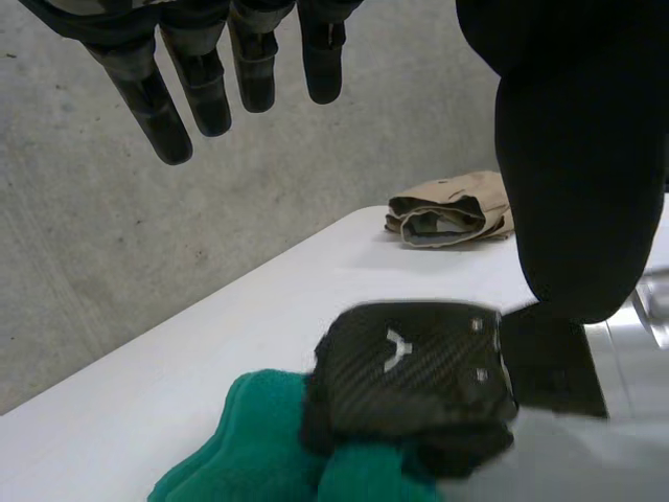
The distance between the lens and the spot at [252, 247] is 81.1 centimeters.
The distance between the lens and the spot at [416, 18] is 113.7 centimeters.
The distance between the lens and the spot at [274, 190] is 84.0 centimeters.
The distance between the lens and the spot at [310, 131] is 89.8 centimeters.
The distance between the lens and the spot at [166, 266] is 69.0 centimeters.
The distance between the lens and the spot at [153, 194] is 66.8 centimeters.
